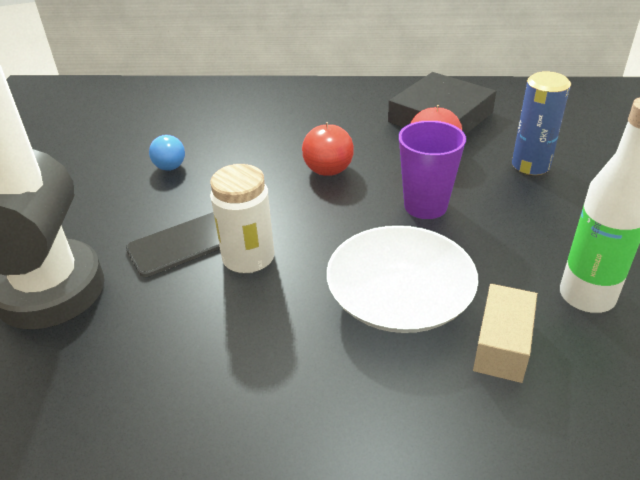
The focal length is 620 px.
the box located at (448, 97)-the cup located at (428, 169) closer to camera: The cup
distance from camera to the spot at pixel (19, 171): 59.4 centimetres
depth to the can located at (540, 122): 81.3 centimetres
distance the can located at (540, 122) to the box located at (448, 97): 19.4 centimetres
